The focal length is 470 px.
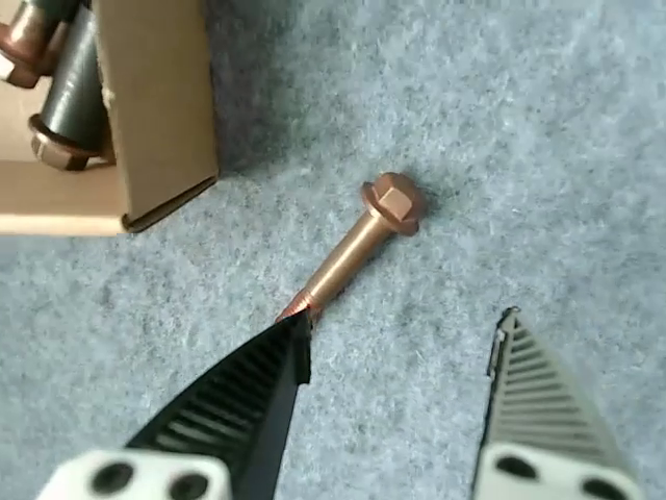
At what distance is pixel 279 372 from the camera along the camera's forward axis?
0.345 feet

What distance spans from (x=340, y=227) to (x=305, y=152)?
0.026 m

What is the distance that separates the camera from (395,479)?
184 millimetres

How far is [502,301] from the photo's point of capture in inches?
5.86

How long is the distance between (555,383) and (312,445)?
0.117m

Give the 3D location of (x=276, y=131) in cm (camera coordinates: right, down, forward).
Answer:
(-1.7, -3.5, 14.1)

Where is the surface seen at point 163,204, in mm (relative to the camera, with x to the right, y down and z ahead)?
(-44, -12, 122)

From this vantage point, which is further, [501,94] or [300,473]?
[300,473]

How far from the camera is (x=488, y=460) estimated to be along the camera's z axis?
0.075 meters

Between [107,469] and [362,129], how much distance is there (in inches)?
4.07

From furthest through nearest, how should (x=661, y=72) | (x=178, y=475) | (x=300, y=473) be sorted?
(x=300, y=473) > (x=661, y=72) > (x=178, y=475)

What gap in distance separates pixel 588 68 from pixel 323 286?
95 millimetres

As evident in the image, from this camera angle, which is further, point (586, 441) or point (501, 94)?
point (501, 94)

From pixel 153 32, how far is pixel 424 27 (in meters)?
0.068

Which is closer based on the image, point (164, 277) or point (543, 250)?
point (543, 250)

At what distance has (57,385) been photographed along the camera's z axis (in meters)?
0.199

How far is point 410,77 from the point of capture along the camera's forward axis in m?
0.129

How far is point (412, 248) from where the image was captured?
0.484 feet

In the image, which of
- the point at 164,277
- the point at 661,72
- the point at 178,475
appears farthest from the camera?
the point at 164,277

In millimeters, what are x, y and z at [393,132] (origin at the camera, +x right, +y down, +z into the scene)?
(18, -34, 136)

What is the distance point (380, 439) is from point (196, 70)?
5.57 inches

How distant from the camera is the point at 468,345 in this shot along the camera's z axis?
15.7 cm

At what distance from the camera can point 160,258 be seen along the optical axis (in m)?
0.166
